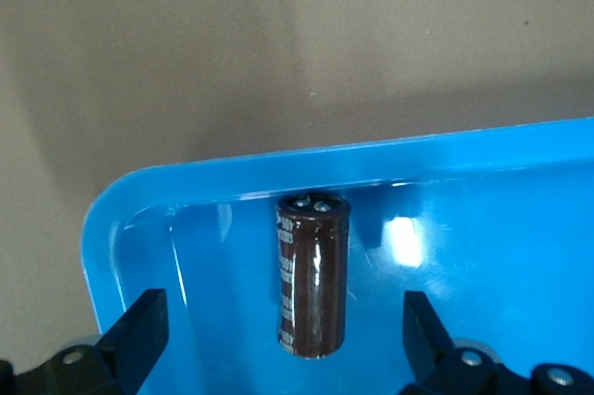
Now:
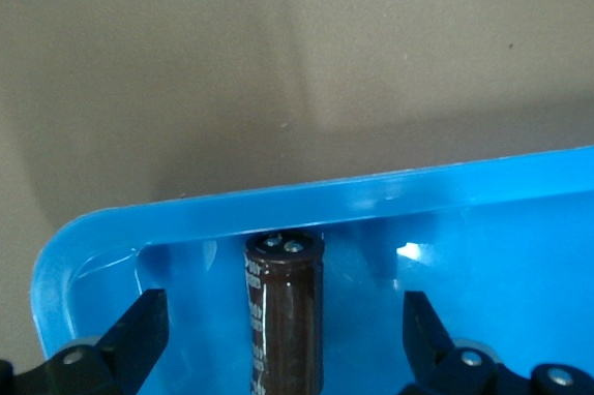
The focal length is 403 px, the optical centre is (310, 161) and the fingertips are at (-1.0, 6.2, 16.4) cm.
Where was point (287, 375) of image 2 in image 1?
[313, 325]
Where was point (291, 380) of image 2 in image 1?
[317, 329]
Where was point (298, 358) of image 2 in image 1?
[324, 309]
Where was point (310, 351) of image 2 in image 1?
[335, 303]
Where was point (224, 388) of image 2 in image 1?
[250, 342]
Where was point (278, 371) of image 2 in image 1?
[306, 321]
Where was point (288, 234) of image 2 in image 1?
[315, 196]
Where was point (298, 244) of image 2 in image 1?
[326, 205]
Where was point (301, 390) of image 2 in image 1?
[326, 339]
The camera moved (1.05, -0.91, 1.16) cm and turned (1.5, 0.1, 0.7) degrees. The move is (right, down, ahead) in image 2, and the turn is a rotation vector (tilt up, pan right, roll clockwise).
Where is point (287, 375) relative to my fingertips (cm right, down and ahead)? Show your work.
Match in image 1: (313, 325)
Lens distortion: small
Corrected for the turn = (313, 325) rotated by (-1.5, -0.1, -0.7) degrees = (314, 337)
Disparity in y = 337 - 375 = -38 px
Pixels from centre = 337 - 161 = 176 px
Depth = (focal length × move down - pixels from centre × move ahead) / disparity = (403 × (-0.91) - 176 × 1.16) / (-38) = (-366.73 - 204.16) / (-38) = -570.89 / (-38) = 15.0 cm
Right of the camera = (x - centre x) × depth / focal length = (287 - 310) × 15.0 / 403 = -0.9 cm
Down from the camera = (y - centre y) × depth / focal length = (375 - 161) × 15.0 / 403 = 8.0 cm
From the fingertips = (right, down, depth) - fingertips = (-0.9, 8.0, 15.0) - (-1.0, 6.2, 16.4) = (0.1, 1.8, -1.4) cm
Between the fingers? maybe
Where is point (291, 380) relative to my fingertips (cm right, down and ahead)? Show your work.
Match in image 1: (317, 329)
Lens distortion: small
Corrected for the turn = (317, 329) rotated by (-1.5, -0.1, -0.7) degrees = (319, 341)
Disparity in y = 341 - 380 = -39 px
Pixels from centre = 341 - 161 = 180 px
Depth = (focal length × move down - pixels from centre × move ahead) / disparity = (403 × (-0.91) - 180 × 1.16) / (-39) = (-366.73 - 208.8) / (-39) = -575.53 / (-39) = 14.8 cm
Right of the camera = (x - centre x) × depth / focal length = (291 - 310) × 14.8 / 403 = -0.7 cm
Down from the camera = (y - centre y) × depth / focal length = (380 - 161) × 14.8 / 403 = 8.0 cm
From the fingertips = (right, down, depth) - fingertips = (-0.7, 8.0, 14.8) - (-1.0, 6.2, 16.4) = (0.3, 1.8, -1.6) cm
Between the fingers? maybe
